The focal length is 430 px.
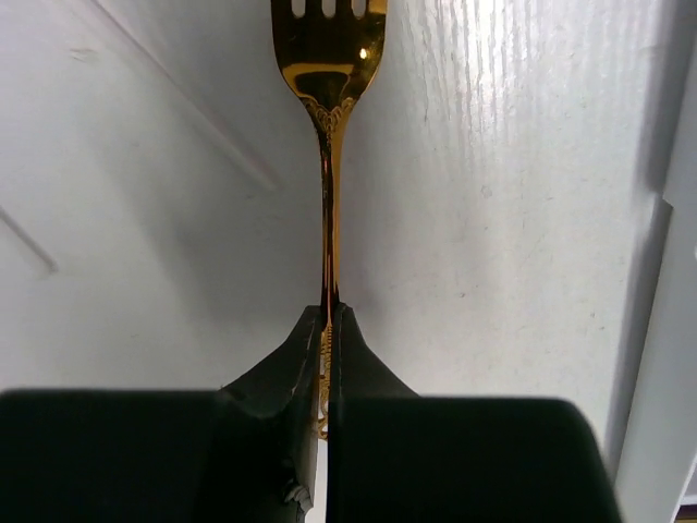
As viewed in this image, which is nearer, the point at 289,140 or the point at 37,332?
the point at 289,140

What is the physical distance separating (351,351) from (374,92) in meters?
0.070

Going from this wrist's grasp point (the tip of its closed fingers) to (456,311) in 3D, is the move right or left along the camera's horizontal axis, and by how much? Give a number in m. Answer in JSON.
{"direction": "right", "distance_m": 0.047}

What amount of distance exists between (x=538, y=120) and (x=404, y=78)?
0.040 meters

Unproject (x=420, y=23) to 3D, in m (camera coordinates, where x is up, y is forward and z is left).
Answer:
(0.062, 0.107, -0.018)

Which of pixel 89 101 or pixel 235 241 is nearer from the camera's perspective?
pixel 89 101

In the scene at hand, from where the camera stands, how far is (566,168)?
128 mm

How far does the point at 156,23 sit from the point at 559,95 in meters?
0.109

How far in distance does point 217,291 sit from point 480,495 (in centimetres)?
14.2

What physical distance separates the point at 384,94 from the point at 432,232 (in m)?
0.047

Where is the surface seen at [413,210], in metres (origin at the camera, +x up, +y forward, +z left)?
(0.018, 0.137, -0.021)

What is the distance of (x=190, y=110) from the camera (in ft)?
0.398

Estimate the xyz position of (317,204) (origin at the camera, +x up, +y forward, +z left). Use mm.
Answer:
(20, 137, 10)

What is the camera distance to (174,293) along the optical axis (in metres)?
0.159

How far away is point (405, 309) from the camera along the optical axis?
161mm

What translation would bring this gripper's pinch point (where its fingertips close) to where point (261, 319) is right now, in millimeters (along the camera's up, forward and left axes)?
(-4, 16, 27)

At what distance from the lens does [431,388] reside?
0.607 feet

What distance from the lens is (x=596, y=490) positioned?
2.9 cm

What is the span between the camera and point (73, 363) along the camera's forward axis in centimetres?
18.3

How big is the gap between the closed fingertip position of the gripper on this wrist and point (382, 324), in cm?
2.5

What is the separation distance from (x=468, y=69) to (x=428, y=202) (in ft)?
0.130

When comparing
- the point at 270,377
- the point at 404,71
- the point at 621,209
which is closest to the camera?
the point at 270,377

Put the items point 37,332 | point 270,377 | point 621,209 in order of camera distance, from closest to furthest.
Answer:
point 270,377
point 621,209
point 37,332

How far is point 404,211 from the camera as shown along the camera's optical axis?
13.8 cm

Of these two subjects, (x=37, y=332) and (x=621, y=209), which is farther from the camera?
(x=37, y=332)

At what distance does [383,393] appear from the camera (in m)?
0.078

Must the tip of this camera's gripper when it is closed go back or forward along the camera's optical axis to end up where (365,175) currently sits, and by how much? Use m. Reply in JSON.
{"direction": "back", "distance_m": 0.018}
